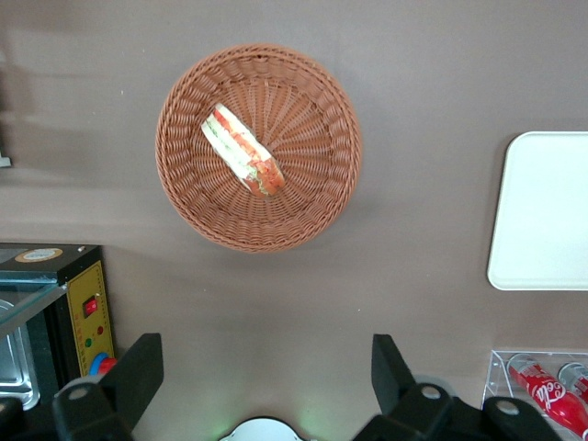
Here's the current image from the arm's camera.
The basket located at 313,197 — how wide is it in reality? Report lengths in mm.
Probably around 288 millimeters.
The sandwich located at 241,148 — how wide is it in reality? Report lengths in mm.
Probably around 48 millimeters.
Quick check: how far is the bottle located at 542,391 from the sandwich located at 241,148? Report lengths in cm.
Roughly 61.0 centimeters.
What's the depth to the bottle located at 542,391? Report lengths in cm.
I'd say 57.6 centimeters.
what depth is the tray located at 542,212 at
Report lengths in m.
Approximately 0.580 meters.
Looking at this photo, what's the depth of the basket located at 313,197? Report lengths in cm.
It's about 56.0 centimeters away.
